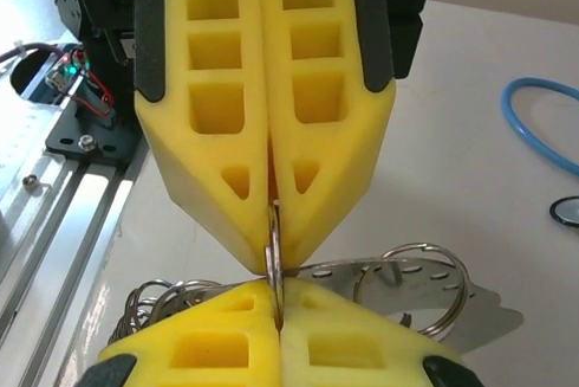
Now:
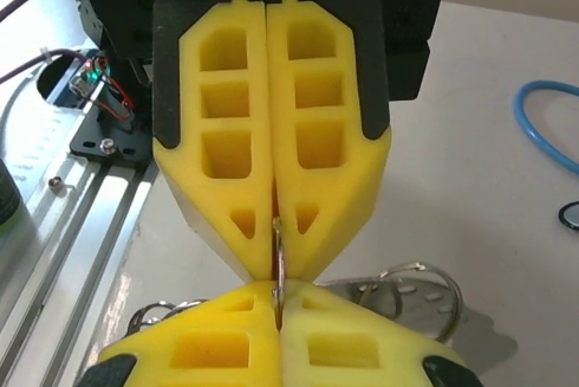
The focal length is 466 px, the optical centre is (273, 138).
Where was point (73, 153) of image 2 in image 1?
[50, 150]
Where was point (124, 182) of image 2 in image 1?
[104, 181]
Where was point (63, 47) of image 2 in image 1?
[38, 41]
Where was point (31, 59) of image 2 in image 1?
[4, 53]
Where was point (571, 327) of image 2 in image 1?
[567, 323]
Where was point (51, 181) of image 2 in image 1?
[25, 180]
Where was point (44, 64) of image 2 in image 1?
[18, 58]
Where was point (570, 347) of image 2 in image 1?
[567, 344]
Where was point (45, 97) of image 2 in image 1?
[19, 92]
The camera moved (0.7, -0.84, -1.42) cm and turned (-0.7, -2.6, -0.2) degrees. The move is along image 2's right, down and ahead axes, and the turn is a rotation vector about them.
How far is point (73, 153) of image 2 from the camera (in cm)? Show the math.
Same point in image 1: (50, 150)
Lens distortion: small
With the camera's turn undone = (50, 150) rotated by (0.7, 2.6, 0.2) degrees = (75, 143)
Parallax in y = 143 - 153 = -10 px
Pixels from centre = 143 - 138 = 5 px
Depth = (focal length * move down - pixels from centre * move ahead) / parallax = (466 * (-0.84) - 5 * (-1.42)) / (-10) = (-391.44 - (-7.1)) / (-10) = -384.34 / (-10) = 38.4 cm
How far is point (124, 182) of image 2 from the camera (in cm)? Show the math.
Same point in image 1: (104, 181)
Lens distortion: small
With the camera's turn undone = (104, 181) rotated by (0.7, 2.6, 0.2) degrees = (128, 174)
Parallax in y = 174 - 182 = -8 px, too small to triangulate
Depth ~ 38.2 cm
